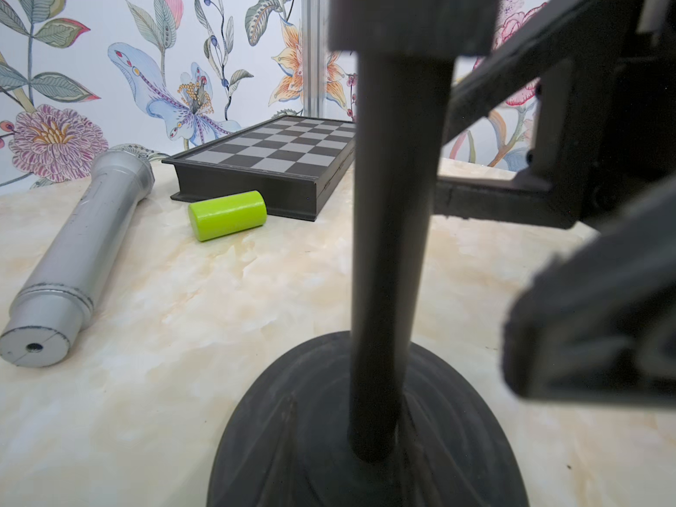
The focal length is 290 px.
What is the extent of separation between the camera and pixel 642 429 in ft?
0.43

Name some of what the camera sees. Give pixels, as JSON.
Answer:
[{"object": "pole", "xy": [390, 264]}]

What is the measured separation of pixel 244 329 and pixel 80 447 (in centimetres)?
7.7

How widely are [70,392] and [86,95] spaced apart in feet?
1.24

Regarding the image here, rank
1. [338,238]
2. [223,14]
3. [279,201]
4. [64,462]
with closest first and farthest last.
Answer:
1. [64,462]
2. [338,238]
3. [279,201]
4. [223,14]

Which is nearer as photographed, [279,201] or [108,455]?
[108,455]

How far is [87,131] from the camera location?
1.235ft

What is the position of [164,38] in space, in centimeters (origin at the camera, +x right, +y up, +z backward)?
(-24.4, 28.5, -41.6)

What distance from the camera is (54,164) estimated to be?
0.36 m

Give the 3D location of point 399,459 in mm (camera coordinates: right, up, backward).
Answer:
(19, -58, -89)

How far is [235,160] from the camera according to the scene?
301mm

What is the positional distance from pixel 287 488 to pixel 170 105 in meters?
0.52

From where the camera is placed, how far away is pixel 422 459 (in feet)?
0.22

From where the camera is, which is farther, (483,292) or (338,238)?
(338,238)

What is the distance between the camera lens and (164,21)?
1.344 ft

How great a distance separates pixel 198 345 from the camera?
16.3cm

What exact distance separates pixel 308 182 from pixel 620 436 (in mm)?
252

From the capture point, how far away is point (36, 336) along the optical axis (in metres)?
0.14
